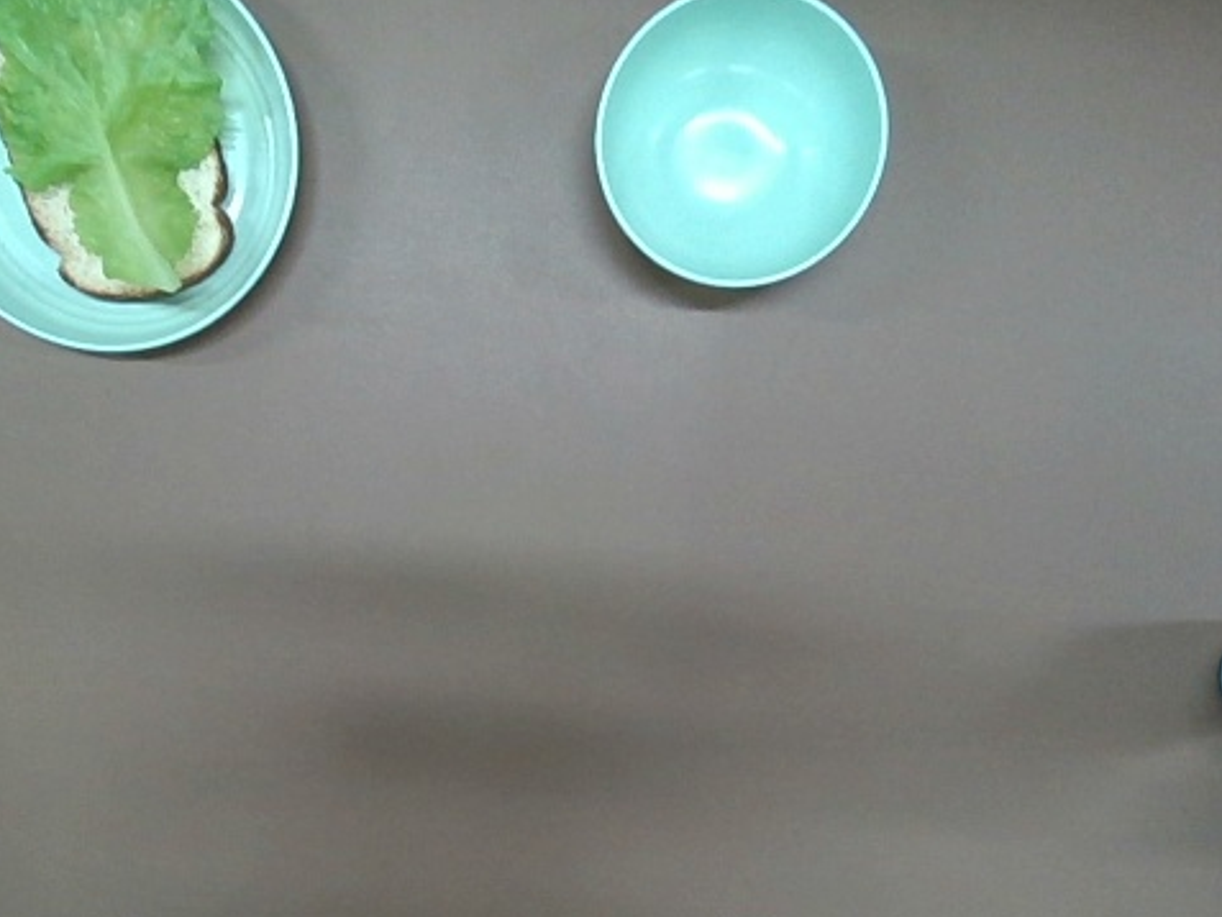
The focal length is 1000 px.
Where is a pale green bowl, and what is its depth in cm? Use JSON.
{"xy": [741, 131], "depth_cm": 49.9}
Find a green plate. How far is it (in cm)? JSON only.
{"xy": [265, 144], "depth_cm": 50.6}
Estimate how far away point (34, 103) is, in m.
0.49
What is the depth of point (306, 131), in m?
0.51
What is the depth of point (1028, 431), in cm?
53.6
